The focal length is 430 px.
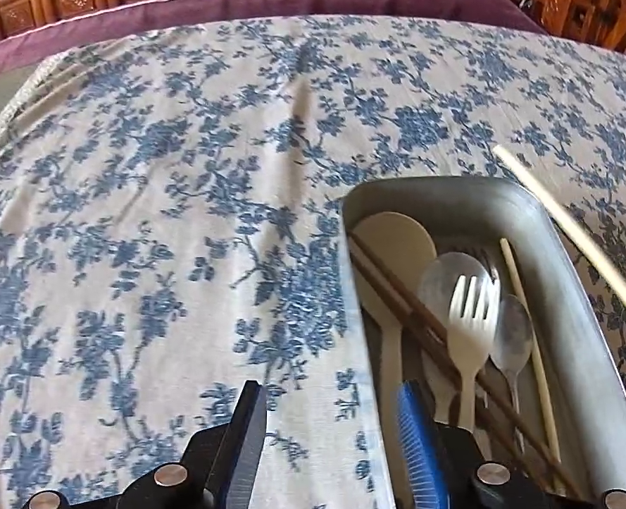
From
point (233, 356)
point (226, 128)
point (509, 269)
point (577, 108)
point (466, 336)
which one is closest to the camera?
point (466, 336)

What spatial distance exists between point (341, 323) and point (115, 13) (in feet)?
3.668

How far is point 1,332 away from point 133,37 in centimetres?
45.5

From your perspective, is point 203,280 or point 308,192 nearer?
point 203,280

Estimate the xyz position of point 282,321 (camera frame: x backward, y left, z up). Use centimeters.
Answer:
(-24.8, 1.8, -3.8)

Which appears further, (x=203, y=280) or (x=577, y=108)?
(x=577, y=108)

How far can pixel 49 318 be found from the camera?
0.249m

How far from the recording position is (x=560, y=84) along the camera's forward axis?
44.5 centimetres

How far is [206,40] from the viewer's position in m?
0.499

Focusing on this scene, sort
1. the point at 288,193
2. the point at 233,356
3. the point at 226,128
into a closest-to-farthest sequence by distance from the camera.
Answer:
the point at 233,356 < the point at 288,193 < the point at 226,128

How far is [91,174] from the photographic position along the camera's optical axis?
0.337 m

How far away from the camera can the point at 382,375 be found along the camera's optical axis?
0.662 feet

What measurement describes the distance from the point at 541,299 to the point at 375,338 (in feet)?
0.349

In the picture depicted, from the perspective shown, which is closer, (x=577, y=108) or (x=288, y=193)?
(x=288, y=193)

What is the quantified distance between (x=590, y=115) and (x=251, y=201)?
392 mm

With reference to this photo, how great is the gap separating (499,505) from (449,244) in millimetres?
221

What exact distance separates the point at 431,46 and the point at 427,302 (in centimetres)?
39.4

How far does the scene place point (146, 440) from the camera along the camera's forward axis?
20.2cm

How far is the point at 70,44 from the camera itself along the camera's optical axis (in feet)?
2.753

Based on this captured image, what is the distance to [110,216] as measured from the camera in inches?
11.96

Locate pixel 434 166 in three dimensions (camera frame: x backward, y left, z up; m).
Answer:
(-0.333, -0.097, 0.072)

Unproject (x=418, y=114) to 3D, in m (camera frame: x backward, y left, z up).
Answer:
(-0.379, -0.096, 0.131)

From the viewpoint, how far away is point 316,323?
0.246m
